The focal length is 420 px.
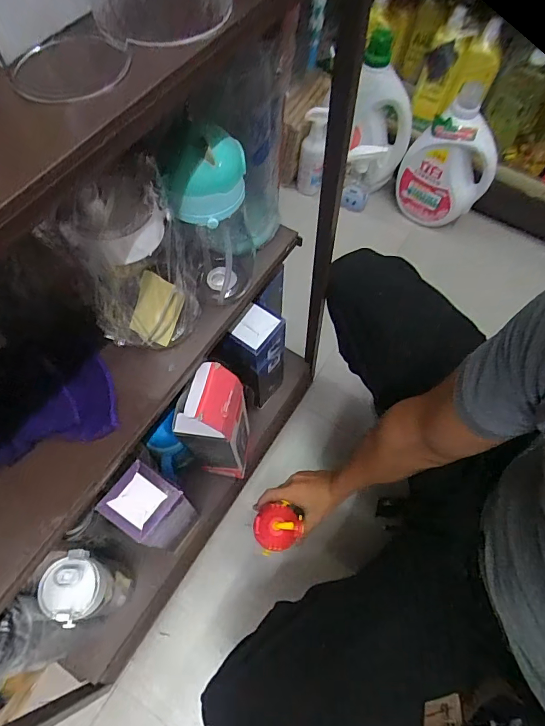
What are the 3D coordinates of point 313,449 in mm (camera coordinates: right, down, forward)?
(93, 196, 957)

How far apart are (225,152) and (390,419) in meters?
0.344

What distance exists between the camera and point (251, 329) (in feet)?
1.923

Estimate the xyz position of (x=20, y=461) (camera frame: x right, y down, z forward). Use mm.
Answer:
(-239, 94, 402)

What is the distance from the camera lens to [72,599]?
0.499 metres

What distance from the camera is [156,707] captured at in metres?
0.696

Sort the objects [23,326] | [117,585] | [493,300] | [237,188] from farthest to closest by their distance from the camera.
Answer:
1. [493,300]
2. [117,585]
3. [23,326]
4. [237,188]

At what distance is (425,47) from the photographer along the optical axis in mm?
1131

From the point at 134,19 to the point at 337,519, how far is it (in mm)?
801

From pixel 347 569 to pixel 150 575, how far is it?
377 mm

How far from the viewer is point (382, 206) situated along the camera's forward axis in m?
1.158

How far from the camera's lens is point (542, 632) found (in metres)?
0.361

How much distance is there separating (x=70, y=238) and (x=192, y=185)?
102 millimetres

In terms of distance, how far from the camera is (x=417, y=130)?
1103mm

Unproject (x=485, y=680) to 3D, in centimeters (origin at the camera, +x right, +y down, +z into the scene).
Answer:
(22.1, 33.1, 44.0)

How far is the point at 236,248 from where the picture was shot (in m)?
0.510

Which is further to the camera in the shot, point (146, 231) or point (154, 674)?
point (154, 674)

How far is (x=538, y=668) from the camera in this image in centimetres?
38.2

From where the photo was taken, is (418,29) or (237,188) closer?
(237,188)

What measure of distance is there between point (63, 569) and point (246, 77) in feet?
1.803

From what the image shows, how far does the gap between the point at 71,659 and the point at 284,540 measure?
0.337m

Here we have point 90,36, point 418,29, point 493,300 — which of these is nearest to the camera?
point 90,36

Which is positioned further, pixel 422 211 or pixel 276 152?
pixel 422 211
